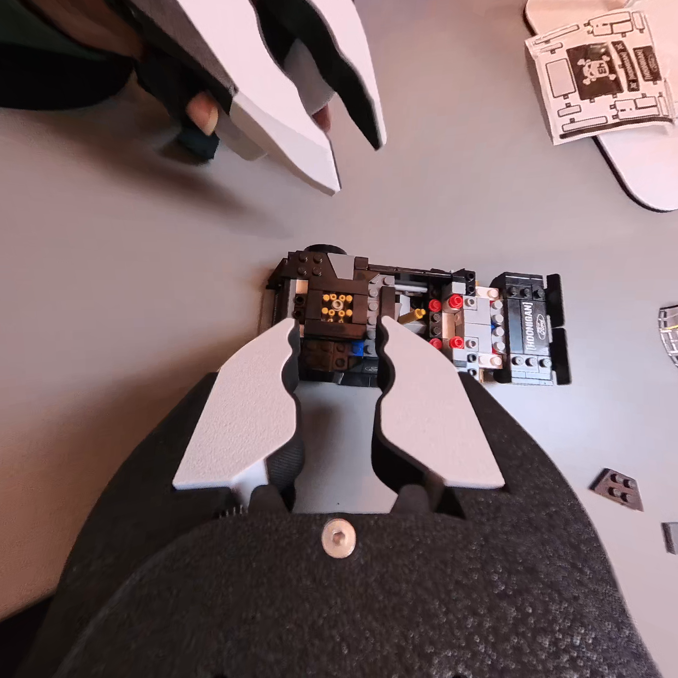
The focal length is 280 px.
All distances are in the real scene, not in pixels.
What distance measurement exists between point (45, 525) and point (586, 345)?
1.080ft

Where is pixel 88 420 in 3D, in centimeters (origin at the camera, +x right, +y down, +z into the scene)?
(-13.7, 4.4, 15.5)

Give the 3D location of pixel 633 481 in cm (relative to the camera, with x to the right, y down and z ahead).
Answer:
(17.7, 8.5, 17.1)

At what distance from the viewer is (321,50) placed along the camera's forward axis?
13.2 centimetres

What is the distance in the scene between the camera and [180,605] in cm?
4.2

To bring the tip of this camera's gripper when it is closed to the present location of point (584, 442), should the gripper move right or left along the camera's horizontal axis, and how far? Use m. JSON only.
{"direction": "right", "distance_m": 0.152}

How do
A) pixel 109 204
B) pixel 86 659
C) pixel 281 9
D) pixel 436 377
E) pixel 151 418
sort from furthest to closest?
pixel 109 204
pixel 151 418
pixel 281 9
pixel 436 377
pixel 86 659

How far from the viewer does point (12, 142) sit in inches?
7.23

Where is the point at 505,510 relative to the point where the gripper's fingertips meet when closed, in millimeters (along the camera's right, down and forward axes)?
(34, 43, -87)

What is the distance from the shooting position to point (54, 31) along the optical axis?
14.9cm

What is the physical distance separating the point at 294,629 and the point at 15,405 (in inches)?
7.99

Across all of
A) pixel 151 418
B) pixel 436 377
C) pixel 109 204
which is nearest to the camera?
pixel 436 377

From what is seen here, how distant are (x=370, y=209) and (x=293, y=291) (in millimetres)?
89

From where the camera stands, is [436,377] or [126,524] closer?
[126,524]

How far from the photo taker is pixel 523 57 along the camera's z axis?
0.24 metres

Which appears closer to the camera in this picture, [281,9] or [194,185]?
[281,9]

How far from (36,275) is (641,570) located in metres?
0.39

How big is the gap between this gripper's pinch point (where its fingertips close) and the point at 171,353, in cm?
10.2

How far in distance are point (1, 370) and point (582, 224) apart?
38.3cm

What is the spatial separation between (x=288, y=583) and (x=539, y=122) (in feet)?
1.06

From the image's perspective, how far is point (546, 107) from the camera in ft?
0.74

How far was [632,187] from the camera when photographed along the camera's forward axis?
0.22m

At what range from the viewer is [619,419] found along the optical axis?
18.2cm

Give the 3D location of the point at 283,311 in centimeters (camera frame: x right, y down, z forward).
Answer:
(-3.0, -1.5, 15.5)

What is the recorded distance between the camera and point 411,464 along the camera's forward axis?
0.217 feet

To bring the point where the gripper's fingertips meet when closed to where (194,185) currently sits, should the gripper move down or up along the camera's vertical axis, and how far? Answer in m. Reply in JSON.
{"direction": "up", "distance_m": 0.094}
